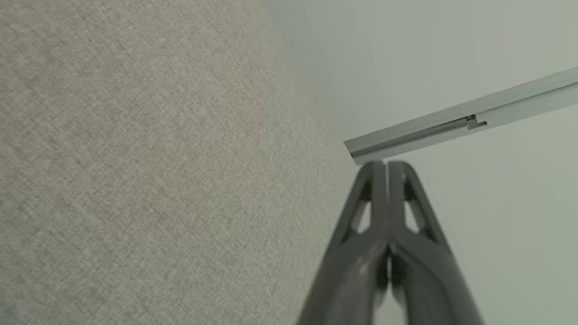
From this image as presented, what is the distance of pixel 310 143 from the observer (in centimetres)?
38.0

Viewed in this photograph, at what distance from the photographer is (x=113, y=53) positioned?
228 mm

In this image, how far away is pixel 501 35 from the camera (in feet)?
1.957

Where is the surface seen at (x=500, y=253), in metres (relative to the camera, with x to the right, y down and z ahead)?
(0.417, 0.188, 0.854)

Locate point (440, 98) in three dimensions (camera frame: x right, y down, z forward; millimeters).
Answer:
(241, -102, 691)

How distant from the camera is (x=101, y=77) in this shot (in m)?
0.218

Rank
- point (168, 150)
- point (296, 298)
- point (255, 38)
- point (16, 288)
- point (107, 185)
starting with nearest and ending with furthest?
1. point (16, 288)
2. point (107, 185)
3. point (168, 150)
4. point (296, 298)
5. point (255, 38)

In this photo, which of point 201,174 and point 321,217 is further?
point 321,217

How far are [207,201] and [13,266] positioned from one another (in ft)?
0.314

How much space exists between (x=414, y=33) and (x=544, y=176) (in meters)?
0.350

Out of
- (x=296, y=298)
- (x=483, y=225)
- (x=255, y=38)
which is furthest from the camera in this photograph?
(x=483, y=225)

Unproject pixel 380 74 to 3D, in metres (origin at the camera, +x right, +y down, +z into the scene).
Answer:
(0.141, -0.139, 0.695)

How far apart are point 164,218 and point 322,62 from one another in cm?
52.8

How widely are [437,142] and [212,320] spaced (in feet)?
1.944

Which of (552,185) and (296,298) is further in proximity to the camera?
(552,185)

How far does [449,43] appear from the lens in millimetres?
628

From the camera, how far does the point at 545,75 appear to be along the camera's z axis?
610 mm

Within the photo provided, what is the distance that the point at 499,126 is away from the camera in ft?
2.255

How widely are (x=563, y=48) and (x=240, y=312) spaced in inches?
22.98

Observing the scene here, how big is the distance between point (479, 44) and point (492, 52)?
2.4 centimetres

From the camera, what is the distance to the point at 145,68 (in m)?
0.242

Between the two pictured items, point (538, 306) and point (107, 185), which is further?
point (538, 306)

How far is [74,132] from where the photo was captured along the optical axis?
202 mm
